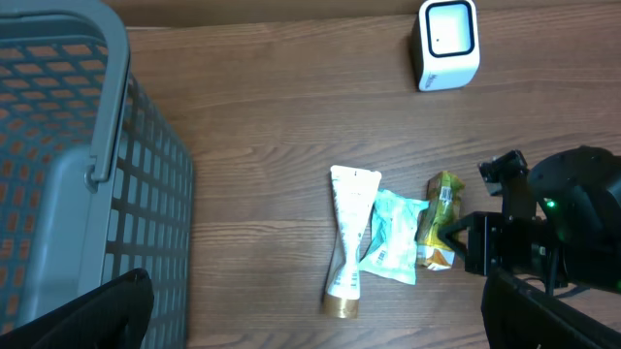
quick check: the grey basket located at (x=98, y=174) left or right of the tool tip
My answer: left.

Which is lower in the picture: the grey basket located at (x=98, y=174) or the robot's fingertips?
In the picture, the robot's fingertips appear lower than the grey basket located at (x=98, y=174).

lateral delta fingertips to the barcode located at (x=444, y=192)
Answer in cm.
That's 18.5 centimeters to the right.

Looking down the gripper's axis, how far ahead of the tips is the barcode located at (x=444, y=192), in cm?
It's 31.4 centimeters.

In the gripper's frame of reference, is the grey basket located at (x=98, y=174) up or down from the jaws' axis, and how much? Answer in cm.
Move 2.7 centimeters down.

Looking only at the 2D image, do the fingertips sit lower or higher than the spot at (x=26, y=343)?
The fingertips are higher in the 2D image.

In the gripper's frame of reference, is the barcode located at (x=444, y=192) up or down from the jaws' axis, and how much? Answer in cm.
Shift 14.2 centimeters down.

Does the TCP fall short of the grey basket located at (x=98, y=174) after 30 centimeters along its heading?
no

